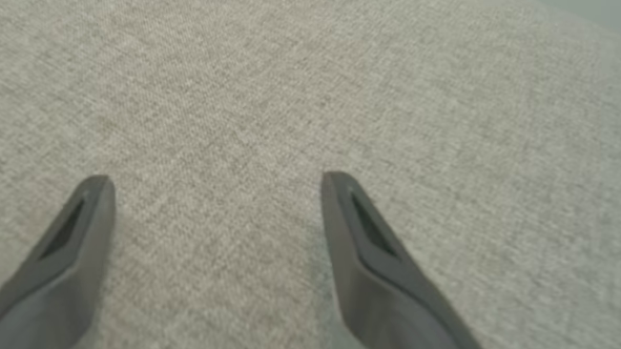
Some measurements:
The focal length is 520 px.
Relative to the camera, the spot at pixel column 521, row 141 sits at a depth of 160 millimetres.
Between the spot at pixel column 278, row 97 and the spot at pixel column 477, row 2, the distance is 124 millimetres.
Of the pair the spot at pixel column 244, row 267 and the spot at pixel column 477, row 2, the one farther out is the spot at pixel column 477, row 2.
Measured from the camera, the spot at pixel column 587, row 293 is 127 millimetres away.
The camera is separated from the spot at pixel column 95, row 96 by 123 millimetres.
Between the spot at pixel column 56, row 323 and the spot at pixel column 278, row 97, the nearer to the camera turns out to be the spot at pixel column 56, row 323.
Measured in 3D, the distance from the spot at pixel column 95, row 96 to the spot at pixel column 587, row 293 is 121 millimetres.
